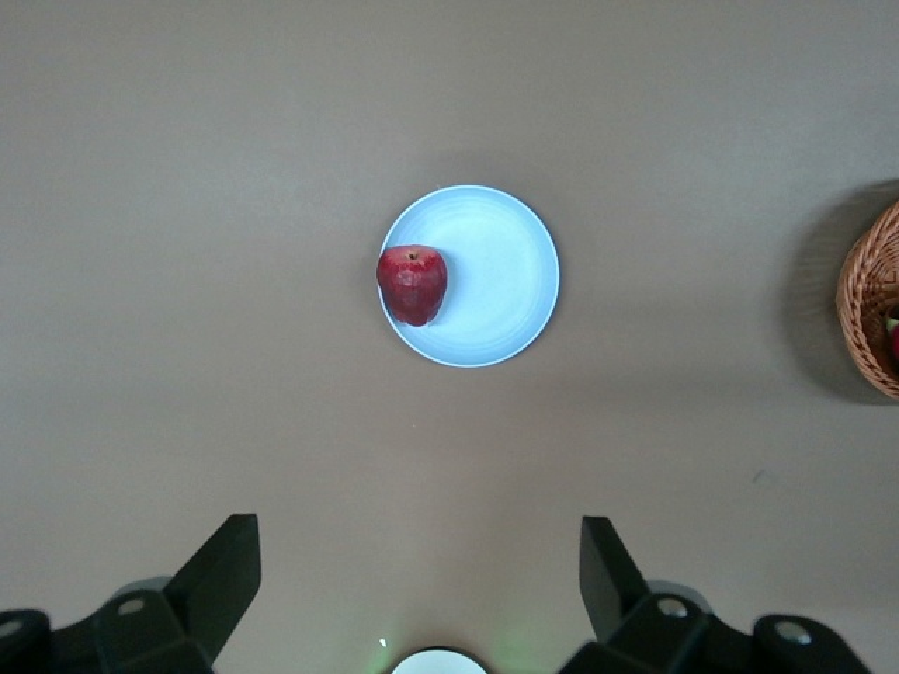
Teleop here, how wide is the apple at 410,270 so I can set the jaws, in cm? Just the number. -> 6.9
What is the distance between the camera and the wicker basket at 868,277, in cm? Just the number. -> 57.5
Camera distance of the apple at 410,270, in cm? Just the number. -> 55.6
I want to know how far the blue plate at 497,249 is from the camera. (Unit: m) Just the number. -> 0.606
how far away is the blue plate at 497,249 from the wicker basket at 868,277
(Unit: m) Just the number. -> 0.396
